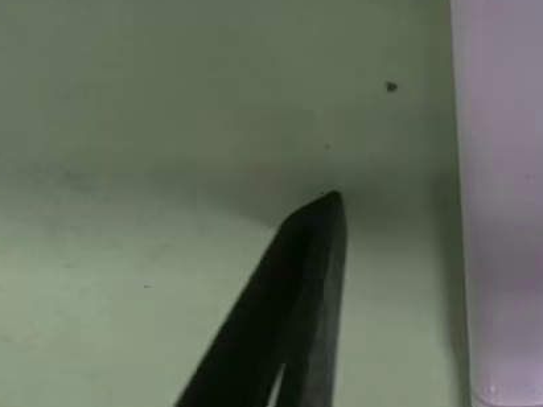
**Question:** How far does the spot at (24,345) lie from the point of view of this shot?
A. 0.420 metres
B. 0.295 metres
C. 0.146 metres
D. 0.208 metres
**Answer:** C.

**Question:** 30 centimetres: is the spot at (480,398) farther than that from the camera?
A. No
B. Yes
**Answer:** A.

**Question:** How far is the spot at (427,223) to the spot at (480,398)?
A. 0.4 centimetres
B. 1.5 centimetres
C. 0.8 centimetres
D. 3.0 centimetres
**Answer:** D.

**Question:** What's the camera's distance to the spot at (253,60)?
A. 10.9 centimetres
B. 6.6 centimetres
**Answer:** A.

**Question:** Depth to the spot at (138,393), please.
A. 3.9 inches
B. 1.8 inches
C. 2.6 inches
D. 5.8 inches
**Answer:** D.

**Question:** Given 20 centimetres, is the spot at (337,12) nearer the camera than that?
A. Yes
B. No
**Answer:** A.

